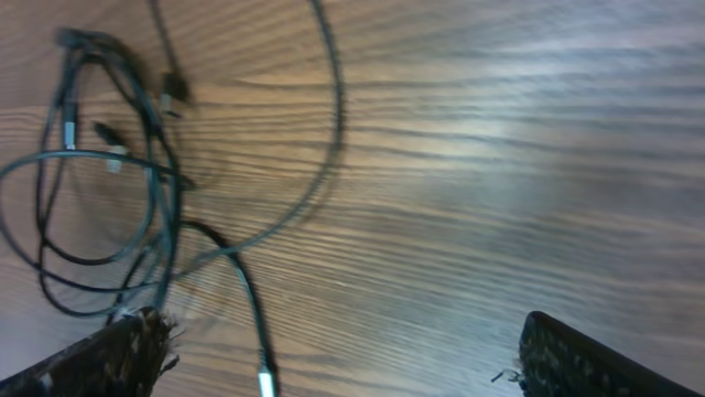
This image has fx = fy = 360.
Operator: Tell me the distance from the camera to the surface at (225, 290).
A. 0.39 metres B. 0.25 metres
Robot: B. 0.25 metres
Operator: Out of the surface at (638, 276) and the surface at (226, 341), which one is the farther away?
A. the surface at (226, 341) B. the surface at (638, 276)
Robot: A. the surface at (226, 341)
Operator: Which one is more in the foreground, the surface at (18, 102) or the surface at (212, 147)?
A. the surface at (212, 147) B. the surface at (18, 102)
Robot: A. the surface at (212, 147)
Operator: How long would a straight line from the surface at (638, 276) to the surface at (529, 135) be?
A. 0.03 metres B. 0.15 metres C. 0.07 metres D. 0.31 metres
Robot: C. 0.07 metres
